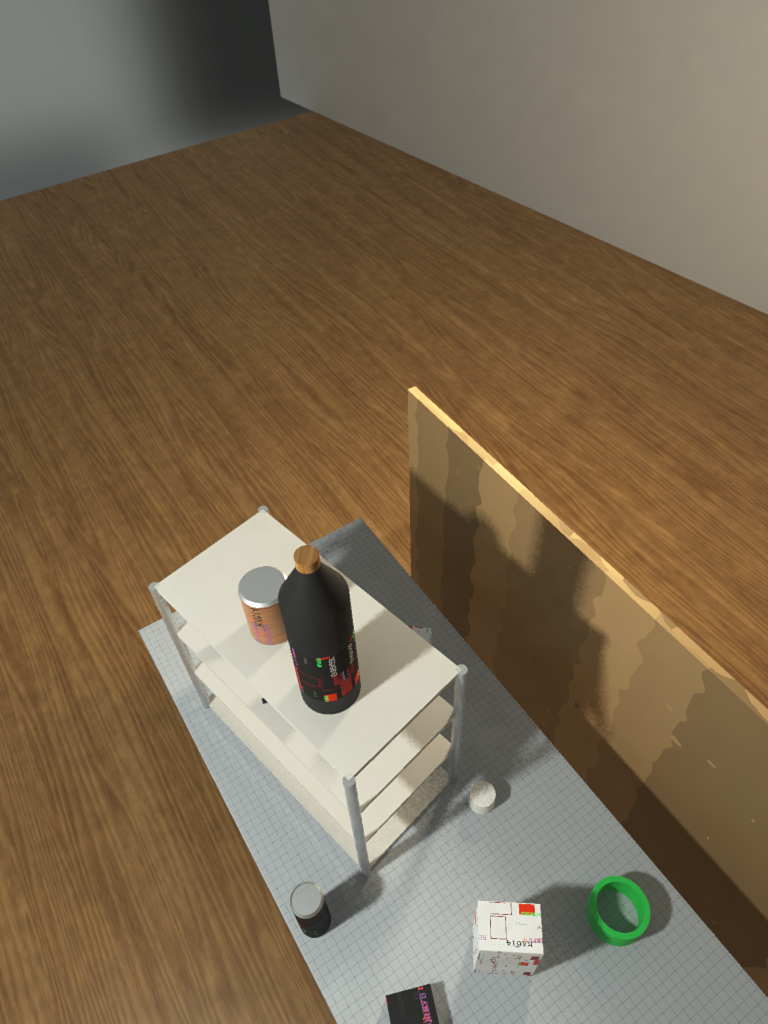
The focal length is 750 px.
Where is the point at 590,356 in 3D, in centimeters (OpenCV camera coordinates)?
(90.1, -67.9, 328.6)

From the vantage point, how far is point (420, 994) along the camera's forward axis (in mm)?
1169

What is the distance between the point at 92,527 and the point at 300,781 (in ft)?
5.790

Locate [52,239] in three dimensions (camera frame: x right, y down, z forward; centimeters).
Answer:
(-182.7, -150.2, 415.0)

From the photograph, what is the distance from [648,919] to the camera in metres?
1.209

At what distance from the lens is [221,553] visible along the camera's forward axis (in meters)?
1.273

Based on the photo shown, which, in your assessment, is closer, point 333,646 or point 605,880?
point 333,646

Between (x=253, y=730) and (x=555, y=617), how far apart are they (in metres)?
0.647

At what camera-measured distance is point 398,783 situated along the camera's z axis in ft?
4.177

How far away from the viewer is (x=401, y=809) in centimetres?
137.7

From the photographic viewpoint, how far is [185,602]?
3.966 feet

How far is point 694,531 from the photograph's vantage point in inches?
103.05

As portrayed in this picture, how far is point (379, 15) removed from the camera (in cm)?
428.8

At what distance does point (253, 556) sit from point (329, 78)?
15.237ft

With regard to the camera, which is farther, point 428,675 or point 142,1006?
point 142,1006

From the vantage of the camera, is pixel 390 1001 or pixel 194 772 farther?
pixel 194 772

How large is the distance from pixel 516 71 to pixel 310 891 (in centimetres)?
391.5
